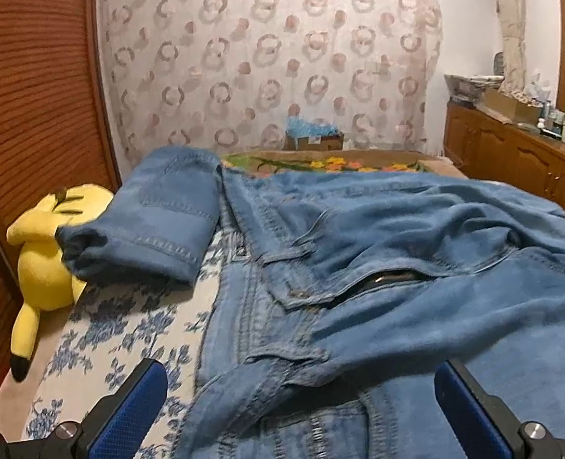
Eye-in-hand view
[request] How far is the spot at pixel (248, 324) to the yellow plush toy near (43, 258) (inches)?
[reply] About 18.8 inches.
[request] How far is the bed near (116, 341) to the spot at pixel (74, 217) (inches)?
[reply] About 20.1 inches.
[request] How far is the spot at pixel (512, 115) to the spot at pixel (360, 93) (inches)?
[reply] About 37.8 inches.
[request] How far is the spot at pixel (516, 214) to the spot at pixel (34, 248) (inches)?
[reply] About 30.4 inches.
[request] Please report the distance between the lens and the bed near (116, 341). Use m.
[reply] 0.227 metres or so.
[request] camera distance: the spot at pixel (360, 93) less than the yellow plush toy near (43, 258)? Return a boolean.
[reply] False
